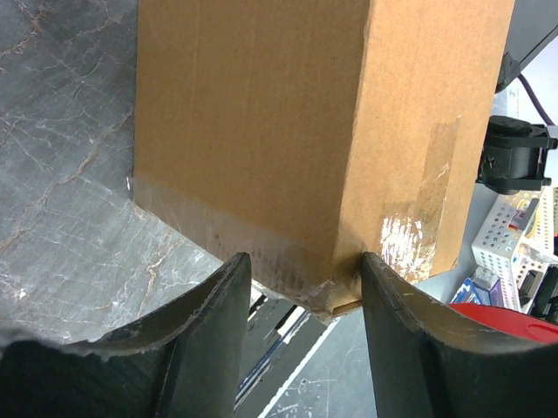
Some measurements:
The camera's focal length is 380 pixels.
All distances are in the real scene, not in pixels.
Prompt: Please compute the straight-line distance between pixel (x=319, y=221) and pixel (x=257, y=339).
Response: About 29 centimetres.

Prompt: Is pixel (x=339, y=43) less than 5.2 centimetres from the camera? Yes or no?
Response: No.

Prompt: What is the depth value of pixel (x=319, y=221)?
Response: About 13 centimetres.

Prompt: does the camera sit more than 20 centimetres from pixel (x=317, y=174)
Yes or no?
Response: No.

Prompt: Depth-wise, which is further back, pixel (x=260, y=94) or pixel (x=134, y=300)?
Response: Pixel (x=134, y=300).

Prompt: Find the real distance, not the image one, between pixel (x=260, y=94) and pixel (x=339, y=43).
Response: About 4 centimetres.

